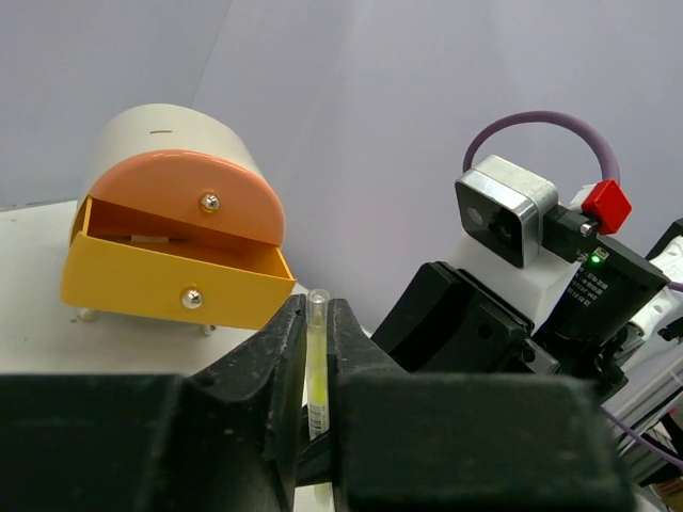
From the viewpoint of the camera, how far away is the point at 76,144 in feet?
2.229

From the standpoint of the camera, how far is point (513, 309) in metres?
0.201

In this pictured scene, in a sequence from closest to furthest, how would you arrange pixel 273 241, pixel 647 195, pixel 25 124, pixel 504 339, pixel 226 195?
1. pixel 504 339
2. pixel 226 195
3. pixel 273 241
4. pixel 25 124
5. pixel 647 195

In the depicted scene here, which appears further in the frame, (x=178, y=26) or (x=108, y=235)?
(x=178, y=26)

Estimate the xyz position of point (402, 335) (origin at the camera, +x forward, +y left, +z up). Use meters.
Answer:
(0.207, -0.034, -0.037)

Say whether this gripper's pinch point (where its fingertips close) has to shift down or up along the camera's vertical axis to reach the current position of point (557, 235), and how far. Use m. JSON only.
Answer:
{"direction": "up", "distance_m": 0.028}

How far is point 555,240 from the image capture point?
183mm

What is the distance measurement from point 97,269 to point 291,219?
1.676ft

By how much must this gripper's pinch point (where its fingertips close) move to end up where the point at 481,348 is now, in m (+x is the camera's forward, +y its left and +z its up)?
(0.041, -0.073, -0.024)

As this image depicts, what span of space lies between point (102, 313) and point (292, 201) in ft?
1.411

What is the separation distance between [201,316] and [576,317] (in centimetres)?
34.9

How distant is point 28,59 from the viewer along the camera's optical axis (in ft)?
1.775

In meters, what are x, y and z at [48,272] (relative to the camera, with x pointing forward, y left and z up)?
(0.535, 0.368, -0.016)

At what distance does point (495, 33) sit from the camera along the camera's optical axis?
65.8cm

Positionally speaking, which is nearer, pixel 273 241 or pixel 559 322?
pixel 559 322

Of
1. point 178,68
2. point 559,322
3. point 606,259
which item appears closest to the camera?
point 606,259

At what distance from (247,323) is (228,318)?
24 mm

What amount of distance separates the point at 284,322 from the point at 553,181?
0.691 metres

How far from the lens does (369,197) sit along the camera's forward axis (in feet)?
2.626

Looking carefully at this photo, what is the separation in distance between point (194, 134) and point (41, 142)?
0.326 metres

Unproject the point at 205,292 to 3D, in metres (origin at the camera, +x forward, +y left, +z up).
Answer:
(0.433, 0.132, -0.034)

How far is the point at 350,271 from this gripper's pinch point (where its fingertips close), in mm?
706

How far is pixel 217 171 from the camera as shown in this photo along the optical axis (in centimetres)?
44.1

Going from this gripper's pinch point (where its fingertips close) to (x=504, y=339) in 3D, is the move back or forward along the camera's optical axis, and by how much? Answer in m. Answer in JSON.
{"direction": "forward", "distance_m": 0.034}

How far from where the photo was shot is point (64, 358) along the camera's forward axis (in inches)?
17.72

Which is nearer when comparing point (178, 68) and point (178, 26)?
point (178, 26)

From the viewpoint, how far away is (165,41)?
0.713 metres
